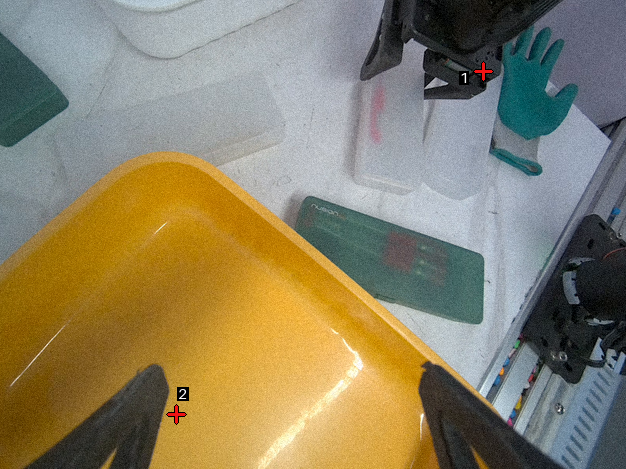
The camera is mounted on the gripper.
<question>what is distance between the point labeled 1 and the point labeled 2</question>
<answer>About 38.0 centimetres</answer>
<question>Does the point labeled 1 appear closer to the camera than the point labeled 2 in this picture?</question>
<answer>No</answer>
